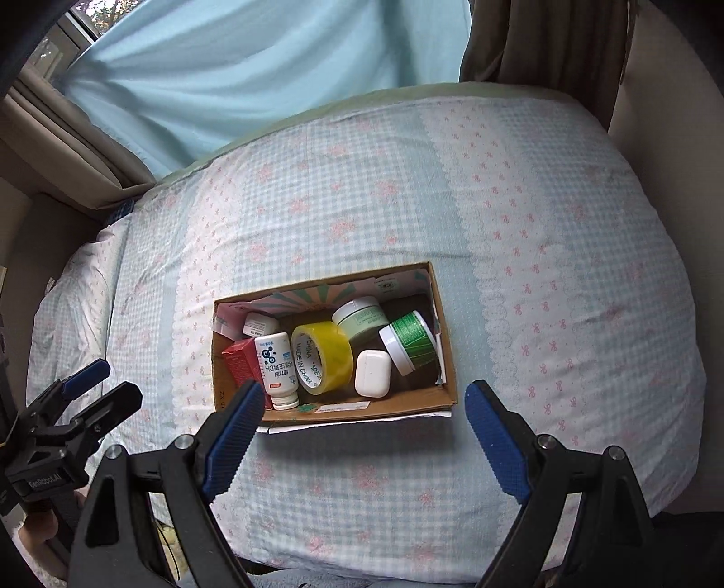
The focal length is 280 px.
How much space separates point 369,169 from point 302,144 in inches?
7.52

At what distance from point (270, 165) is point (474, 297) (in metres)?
0.523

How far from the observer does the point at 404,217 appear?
439mm

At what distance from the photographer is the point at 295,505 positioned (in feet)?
1.164

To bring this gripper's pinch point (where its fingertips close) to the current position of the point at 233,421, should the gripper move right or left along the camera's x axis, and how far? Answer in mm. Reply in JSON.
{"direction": "left", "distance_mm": 48}

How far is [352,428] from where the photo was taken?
376 millimetres

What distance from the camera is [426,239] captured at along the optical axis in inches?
16.57

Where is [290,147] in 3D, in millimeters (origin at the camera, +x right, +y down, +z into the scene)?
(-168, -381, 553)

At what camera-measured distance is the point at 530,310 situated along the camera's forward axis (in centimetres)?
35.8

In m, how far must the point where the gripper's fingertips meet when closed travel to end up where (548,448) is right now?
0.087

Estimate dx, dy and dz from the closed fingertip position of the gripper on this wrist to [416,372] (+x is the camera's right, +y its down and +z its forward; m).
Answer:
(0.073, 0.048, 0.242)

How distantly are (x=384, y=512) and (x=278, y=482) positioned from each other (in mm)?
176

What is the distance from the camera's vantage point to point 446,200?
0.430 metres

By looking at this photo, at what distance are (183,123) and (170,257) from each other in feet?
1.959

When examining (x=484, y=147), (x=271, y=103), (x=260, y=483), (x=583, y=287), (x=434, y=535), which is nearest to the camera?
(x=434, y=535)

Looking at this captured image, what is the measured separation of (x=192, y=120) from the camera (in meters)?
0.690

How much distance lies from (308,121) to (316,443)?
0.697 meters

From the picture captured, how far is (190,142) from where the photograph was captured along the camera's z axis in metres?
0.786

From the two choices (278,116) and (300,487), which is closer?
(300,487)

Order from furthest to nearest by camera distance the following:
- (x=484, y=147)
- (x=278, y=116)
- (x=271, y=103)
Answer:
(x=278, y=116)
(x=271, y=103)
(x=484, y=147)

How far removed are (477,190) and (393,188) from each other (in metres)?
0.149

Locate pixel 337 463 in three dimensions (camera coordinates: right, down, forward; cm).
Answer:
(-3.7, 22.6, 36.5)

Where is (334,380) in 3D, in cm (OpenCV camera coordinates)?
(-3.5, 8.8, 33.8)

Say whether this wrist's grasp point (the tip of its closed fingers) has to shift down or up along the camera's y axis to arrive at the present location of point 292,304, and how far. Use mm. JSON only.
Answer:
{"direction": "up", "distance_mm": 46}

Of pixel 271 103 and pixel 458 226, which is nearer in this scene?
pixel 458 226

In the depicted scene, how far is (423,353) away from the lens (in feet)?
1.070

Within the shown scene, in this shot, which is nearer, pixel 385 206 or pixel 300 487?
pixel 300 487
